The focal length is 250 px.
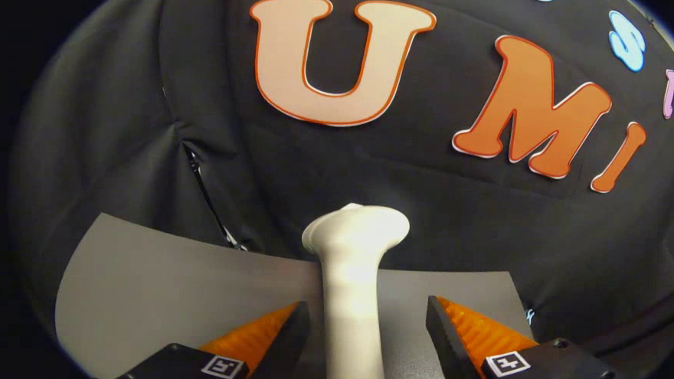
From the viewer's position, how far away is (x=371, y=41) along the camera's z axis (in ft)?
1.299

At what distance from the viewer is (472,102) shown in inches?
16.58

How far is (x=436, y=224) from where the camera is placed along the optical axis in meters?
0.654

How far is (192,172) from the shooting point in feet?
2.048

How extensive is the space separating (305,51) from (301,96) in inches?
4.62

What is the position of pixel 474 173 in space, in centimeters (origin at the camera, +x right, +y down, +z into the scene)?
(32.4, -4.9, 53.2)

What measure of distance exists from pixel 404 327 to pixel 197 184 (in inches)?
26.28

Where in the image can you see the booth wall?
(125, 111)

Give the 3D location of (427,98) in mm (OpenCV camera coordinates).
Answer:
(175, -213, 449)

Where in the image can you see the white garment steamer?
(355,318)

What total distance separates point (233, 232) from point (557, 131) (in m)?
0.952

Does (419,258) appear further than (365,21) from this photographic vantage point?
Yes

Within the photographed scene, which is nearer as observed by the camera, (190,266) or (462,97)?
(190,266)

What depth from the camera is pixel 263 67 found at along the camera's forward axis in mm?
477

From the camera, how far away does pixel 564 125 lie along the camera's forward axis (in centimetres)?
36.3

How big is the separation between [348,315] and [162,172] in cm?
62.8

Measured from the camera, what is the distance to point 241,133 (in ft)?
2.095

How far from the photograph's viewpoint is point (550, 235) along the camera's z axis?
1.878 ft

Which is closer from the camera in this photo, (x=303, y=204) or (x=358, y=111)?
(x=358, y=111)
